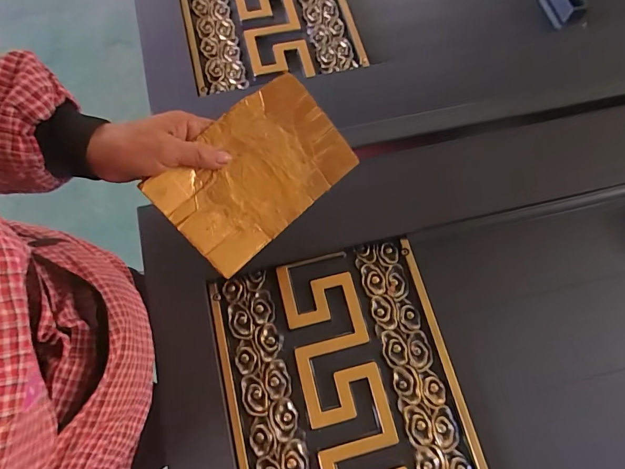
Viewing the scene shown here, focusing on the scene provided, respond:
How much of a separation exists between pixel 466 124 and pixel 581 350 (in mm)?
335

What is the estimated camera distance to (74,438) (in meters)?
0.312

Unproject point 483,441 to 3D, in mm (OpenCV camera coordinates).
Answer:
(210, 255, 475)

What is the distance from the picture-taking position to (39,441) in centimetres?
23.6

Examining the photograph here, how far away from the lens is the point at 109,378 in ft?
1.110

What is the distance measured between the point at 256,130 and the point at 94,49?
169.6cm

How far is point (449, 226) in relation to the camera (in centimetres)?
52.7

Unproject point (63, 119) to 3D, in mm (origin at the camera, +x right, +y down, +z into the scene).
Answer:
(-193, -90, 300)

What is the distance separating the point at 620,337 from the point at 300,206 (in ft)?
1.486

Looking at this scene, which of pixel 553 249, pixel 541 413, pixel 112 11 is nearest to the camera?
pixel 541 413

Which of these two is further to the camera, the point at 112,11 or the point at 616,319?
the point at 112,11

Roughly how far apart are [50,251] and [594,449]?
0.635 meters

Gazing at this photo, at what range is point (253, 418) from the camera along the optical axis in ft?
1.460

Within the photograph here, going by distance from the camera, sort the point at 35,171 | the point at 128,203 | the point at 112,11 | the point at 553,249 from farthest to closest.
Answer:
the point at 112,11 → the point at 128,203 → the point at 553,249 → the point at 35,171

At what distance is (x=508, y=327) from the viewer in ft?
1.670

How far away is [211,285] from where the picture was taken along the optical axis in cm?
48.6

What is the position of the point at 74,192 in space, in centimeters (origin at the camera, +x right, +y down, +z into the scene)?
(-72.4, -12.9, 117.5)

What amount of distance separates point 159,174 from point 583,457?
1.860 ft

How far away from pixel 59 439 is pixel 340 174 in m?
0.319

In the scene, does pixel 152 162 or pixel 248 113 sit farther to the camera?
pixel 248 113

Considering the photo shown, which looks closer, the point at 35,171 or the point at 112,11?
the point at 35,171

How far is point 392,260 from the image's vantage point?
513mm

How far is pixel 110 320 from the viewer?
0.348 m
